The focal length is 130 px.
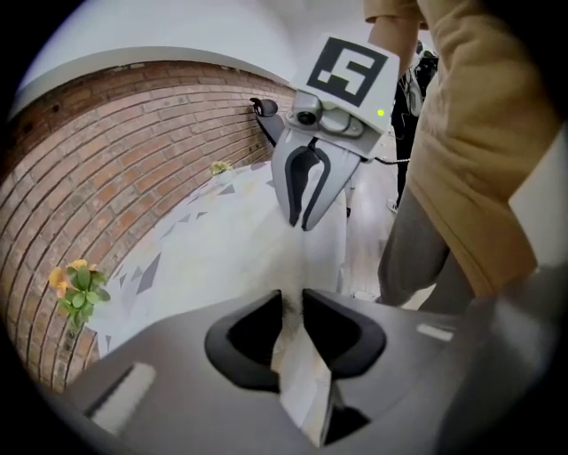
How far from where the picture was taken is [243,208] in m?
0.269

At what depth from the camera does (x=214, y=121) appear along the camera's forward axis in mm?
602

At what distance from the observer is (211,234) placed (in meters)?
0.230

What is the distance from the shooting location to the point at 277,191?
0.512 feet

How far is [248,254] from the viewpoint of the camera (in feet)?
0.550

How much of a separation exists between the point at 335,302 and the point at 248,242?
5.59 inches

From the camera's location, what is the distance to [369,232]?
1.008 meters

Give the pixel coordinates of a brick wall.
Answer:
[133, 133]

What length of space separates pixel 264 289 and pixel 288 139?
0.538 ft

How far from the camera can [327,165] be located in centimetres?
12.7

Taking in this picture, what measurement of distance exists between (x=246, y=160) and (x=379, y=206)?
131.2cm

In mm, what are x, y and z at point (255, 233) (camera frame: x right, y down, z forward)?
(-47, 11, 196)

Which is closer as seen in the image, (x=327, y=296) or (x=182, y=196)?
(x=327, y=296)

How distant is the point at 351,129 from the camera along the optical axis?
0.098 m

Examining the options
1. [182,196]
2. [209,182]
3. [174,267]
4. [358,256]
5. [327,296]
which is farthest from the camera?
[358,256]

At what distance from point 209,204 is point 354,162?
14.90 inches

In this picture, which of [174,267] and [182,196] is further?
[182,196]

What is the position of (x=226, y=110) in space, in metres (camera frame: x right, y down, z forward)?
(-0.390, -0.750, 0.664)
